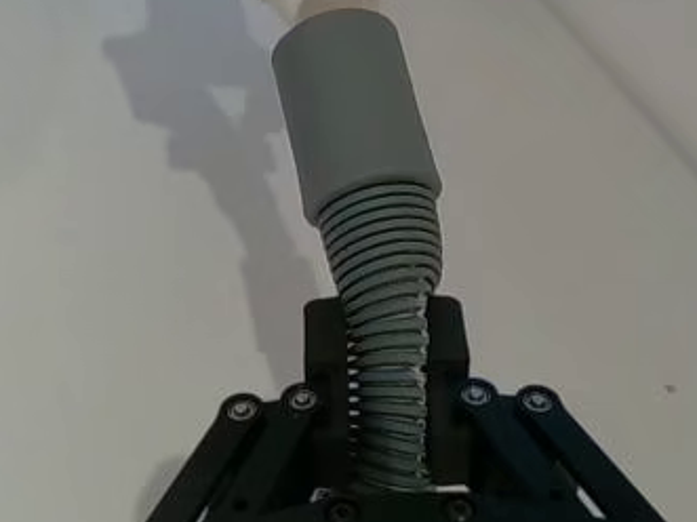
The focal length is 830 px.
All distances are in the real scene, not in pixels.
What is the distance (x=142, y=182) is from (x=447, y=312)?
0.704ft

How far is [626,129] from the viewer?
1.790 feet

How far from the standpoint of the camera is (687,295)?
0.44 m

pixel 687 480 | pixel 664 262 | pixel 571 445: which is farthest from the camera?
pixel 664 262

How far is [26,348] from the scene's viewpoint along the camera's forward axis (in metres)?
0.28

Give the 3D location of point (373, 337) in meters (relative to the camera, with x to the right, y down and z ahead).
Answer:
(0.005, 0.015, 0.162)

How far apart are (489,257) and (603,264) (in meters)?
0.07

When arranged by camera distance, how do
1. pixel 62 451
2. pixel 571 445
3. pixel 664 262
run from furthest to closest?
pixel 664 262
pixel 62 451
pixel 571 445

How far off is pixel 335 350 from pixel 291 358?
0.15 m

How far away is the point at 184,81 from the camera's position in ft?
1.30

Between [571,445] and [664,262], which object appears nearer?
[571,445]

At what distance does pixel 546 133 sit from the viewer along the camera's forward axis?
0.51 meters

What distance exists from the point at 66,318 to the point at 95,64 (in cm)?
14.8

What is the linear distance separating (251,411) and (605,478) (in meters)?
0.06

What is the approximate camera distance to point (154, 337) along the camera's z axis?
0.30 m

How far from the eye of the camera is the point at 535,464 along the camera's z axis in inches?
5.50

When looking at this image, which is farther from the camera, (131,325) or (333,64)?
(131,325)

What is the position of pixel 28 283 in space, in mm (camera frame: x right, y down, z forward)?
(-115, 8, 298)

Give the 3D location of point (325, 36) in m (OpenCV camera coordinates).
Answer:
(-0.005, -0.050, 0.181)

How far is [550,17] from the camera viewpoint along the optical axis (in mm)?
627

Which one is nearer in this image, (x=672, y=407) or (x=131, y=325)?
(x=131, y=325)

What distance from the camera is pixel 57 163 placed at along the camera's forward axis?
1.111ft

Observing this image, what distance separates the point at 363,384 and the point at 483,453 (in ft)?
0.09
